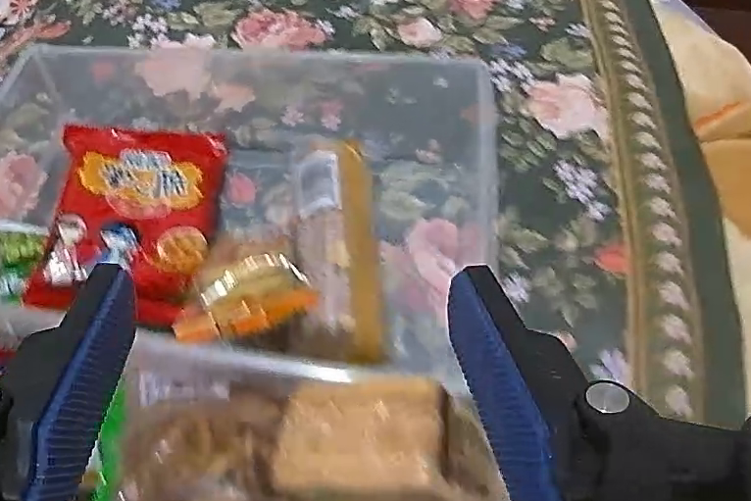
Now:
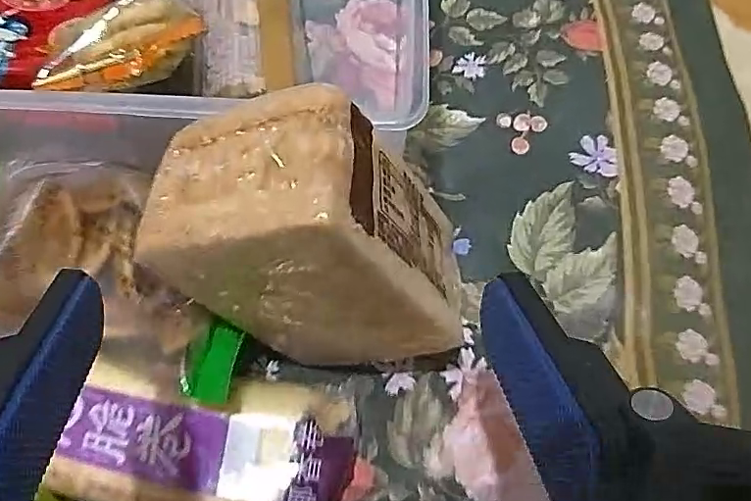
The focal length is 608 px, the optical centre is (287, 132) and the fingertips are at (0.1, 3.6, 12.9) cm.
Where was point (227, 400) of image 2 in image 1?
out of view
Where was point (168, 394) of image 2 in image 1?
out of view
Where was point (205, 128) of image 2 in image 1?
[327, 392]
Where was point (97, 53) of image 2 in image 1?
[227, 309]
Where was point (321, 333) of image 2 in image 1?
out of view
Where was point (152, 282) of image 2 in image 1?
[279, 494]
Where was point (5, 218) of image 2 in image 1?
[153, 440]
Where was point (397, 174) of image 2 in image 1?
[467, 428]
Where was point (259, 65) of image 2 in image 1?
[350, 307]
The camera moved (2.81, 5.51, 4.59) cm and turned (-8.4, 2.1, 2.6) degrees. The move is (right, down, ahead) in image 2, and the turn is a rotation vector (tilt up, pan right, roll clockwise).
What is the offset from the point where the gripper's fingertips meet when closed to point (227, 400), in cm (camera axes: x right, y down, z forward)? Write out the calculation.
In image 1: out of view, so can't triangulate
Depth: about 14.3 cm
Right of the camera: about -1.5 cm
Down from the camera: about 6.8 cm
Offset = (right, down, depth) - fingertips = (-1.5, 6.8, 14.3) - (0.1, 3.6, 12.9) = (-1.6, 3.2, 1.4) cm
Between the fingers? no
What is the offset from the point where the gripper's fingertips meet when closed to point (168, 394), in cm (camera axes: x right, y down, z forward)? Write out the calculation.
In image 1: out of view, so can't triangulate
Depth: about 14.4 cm
Right of the camera: about -3.1 cm
Down from the camera: about 6.8 cm
Offset = (right, down, depth) - fingertips = (-3.1, 6.8, 14.4) - (0.1, 3.6, 12.9) = (-3.2, 3.2, 1.5) cm
Between the fingers? no
